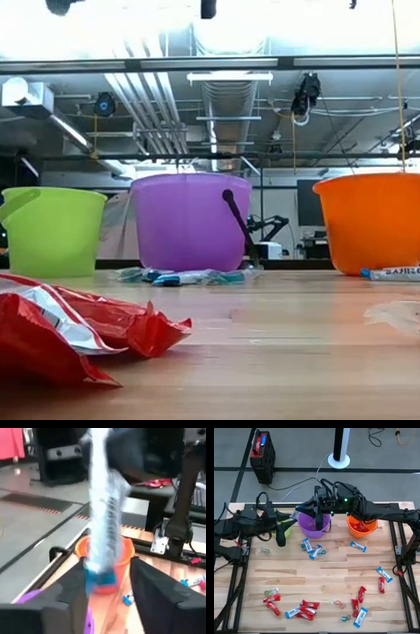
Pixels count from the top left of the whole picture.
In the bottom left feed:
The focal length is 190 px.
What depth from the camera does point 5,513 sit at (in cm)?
295.2

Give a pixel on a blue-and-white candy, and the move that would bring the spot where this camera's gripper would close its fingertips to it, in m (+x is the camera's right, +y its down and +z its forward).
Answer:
(103, 514), offset (-0.004, -0.029, -0.012)

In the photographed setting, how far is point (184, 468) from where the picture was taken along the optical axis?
1.662ft

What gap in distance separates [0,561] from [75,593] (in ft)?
7.201

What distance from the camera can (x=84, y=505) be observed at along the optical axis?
10.765 ft

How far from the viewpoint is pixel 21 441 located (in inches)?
197.30

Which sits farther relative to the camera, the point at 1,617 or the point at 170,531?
the point at 170,531

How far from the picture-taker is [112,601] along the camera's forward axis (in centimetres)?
53.0

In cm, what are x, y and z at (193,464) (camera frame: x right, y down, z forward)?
(23.3, -17.3, 49.1)

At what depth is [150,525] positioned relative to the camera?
1.059 meters

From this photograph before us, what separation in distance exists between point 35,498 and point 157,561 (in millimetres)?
3355

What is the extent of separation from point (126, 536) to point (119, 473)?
73.5 centimetres

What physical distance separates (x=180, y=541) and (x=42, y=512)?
8.842ft

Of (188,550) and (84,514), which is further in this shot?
(84,514)

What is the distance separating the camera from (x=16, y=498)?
354.1cm

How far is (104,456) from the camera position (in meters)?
0.094

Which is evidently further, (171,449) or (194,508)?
(194,508)

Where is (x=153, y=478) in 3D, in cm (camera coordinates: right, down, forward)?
(3.4, -3.6, 12.9)
